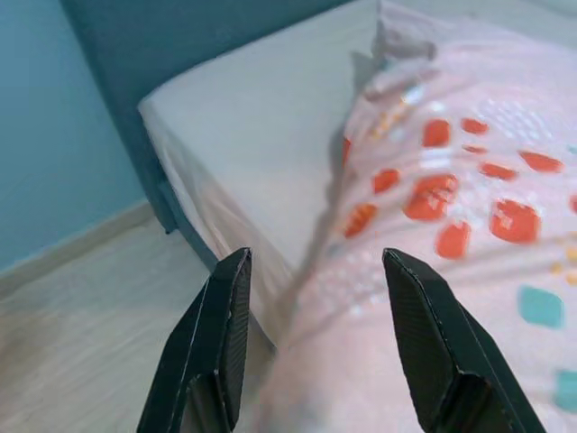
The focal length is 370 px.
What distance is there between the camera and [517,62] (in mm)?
410

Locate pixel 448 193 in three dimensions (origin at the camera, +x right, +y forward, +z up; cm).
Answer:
(11.9, 27.3, 1.4)

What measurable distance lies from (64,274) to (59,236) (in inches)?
3.92

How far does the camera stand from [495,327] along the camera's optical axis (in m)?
0.219

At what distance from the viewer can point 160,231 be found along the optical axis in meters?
0.956

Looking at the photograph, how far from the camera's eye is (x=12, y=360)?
0.801m

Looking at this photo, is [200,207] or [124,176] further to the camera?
[124,176]

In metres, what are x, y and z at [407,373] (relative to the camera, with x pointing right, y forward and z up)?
(0.030, 0.093, -0.042)

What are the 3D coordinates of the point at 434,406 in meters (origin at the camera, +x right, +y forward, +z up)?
(0.031, 0.077, -0.041)

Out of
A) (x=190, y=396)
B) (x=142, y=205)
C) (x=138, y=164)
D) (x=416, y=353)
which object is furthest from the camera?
(x=142, y=205)

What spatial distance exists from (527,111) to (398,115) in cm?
11.7

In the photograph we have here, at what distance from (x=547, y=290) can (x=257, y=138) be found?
0.408m

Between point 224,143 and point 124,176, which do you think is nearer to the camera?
point 224,143

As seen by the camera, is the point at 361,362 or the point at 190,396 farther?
the point at 361,362

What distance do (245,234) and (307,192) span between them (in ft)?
0.317

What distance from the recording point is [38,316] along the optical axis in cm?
83.9

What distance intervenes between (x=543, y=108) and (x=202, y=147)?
1.365 ft

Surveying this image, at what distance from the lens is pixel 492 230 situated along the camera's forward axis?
25.3 cm

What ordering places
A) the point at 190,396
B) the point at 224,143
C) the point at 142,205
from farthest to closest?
the point at 142,205, the point at 224,143, the point at 190,396

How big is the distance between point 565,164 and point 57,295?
3.259 feet

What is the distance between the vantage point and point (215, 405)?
0.072 metres

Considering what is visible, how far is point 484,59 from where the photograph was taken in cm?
41.0

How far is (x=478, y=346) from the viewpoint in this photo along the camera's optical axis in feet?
0.238
